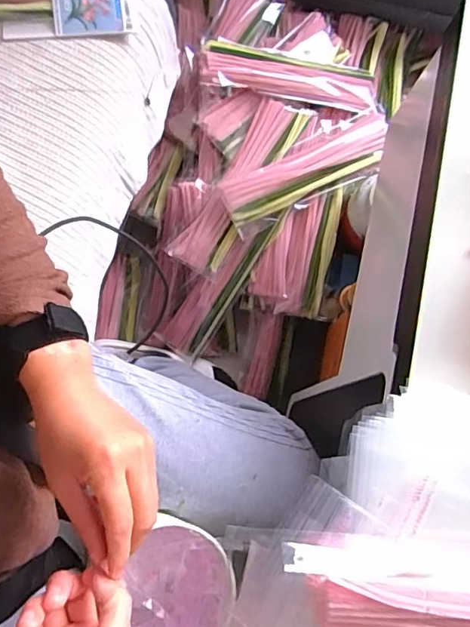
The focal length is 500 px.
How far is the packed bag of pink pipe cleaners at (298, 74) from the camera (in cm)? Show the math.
Endpoints: (200, 60), (375, 94)
Real size ≈ 29.3 cm
Apparent size = √((375 - 200)² + (94 - 60)²) = 178 px
Distance from the camera = focal length · real size / apparent size = 500 · 29.3 / 178 = 82.3 cm
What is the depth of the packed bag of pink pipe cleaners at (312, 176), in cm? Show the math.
Endpoints: (225, 208), (387, 129)
Real size ≈ 28.7 cm
Apparent size = √((387 - 225)² + (208 - 129)²) = 180 px
Distance from the camera = focal length · real size / apparent size = 500 · 28.7 / 180 = 79.7 cm
